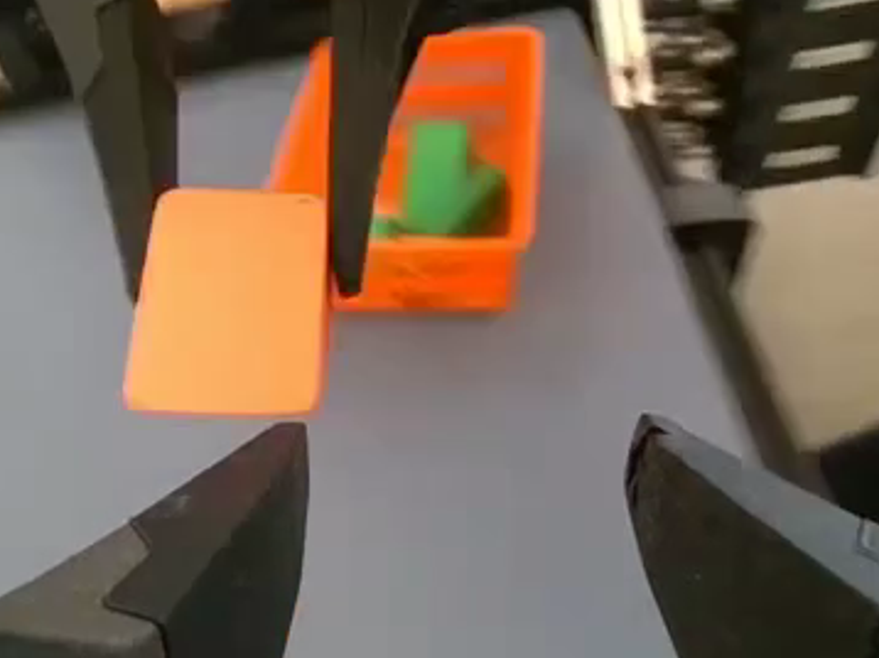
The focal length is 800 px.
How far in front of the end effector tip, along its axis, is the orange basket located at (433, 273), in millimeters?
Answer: 227 millimeters forward.
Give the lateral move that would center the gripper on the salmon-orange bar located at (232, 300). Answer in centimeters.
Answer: 3.6 centimeters to the left to line up with the salmon-orange bar located at (232, 300).
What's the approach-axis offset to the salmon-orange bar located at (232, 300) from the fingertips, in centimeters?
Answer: Estimated 2.6 centimeters.
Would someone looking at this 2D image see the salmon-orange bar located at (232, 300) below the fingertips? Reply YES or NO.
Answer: NO.
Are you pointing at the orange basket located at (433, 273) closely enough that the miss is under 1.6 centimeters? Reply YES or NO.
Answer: NO
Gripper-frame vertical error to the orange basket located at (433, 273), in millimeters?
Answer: For the arm to point straight at the orange basket located at (433, 273), its up/down shift in the gripper's own frame is 38 millimeters down.
